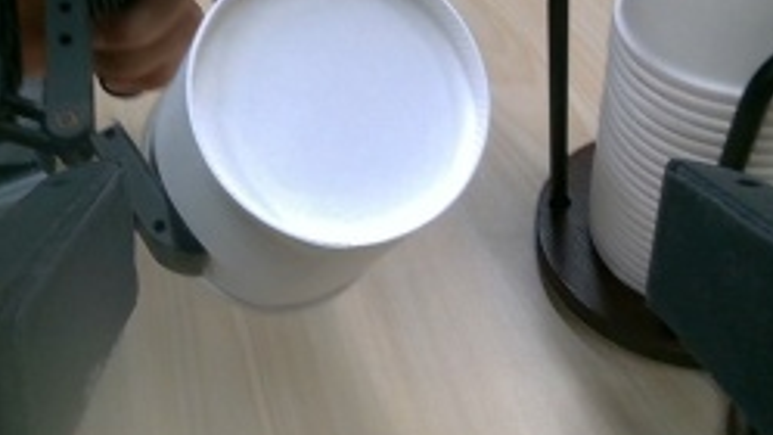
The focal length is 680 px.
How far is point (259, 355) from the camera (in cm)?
26.5
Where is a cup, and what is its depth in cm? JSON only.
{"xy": [324, 107], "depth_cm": 11.5}
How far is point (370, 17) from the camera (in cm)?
12.1
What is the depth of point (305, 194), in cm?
11.2
